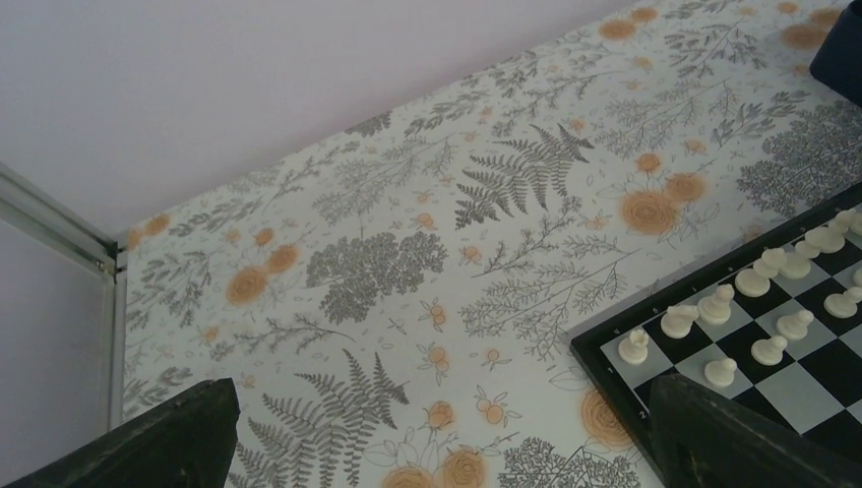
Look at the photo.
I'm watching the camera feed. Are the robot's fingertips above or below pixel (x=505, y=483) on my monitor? Above.
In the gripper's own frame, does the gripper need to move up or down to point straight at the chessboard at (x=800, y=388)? Down.
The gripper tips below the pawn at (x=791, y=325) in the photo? Yes.
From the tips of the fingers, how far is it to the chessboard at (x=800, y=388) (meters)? Approx. 0.281 meters.
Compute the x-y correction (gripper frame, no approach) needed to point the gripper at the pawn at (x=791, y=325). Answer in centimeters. 22.2 centimeters right, 9.2 centimeters down.
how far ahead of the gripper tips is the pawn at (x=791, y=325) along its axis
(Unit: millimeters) Approx. 158 millimeters.
